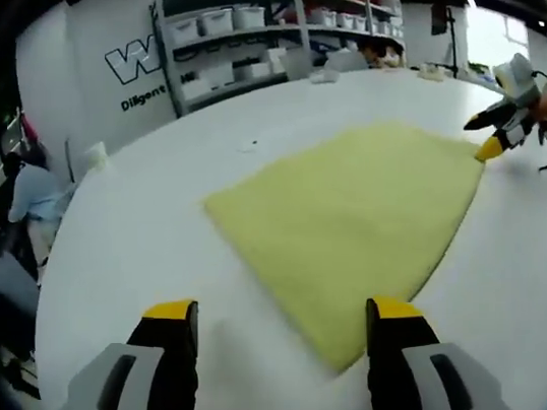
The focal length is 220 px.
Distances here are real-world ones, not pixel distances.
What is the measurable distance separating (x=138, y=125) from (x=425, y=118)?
2.469 m

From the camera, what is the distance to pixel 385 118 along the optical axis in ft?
1.246

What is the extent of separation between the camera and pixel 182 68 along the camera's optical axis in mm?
1894

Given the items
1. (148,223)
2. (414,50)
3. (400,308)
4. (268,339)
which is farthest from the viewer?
(414,50)

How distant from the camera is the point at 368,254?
148 millimetres

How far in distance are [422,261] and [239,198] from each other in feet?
0.635

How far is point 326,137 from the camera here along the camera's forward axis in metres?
0.338

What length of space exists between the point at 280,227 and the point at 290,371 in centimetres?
12.1

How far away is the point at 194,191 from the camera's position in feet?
0.938

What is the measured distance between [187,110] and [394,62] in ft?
7.261

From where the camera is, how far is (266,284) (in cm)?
15.1

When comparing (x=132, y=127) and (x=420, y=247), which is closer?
(x=420, y=247)

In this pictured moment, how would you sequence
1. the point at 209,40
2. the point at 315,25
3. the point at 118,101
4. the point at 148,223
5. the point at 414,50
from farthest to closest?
the point at 414,50, the point at 315,25, the point at 118,101, the point at 209,40, the point at 148,223

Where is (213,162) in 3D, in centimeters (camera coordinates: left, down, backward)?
(10.1, -6.9, -34.4)

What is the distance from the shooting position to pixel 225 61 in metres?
2.127

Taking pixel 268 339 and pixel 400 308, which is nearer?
pixel 400 308

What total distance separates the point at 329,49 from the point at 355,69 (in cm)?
212.1

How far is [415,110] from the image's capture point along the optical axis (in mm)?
413

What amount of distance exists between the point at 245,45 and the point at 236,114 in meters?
2.347

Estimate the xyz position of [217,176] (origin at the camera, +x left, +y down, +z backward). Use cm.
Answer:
(8.2, -4.2, -30.6)

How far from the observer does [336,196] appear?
8.32 inches

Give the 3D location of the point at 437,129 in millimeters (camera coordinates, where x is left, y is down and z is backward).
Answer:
(-320, -150, -315)

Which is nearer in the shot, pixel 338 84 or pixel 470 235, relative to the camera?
pixel 470 235
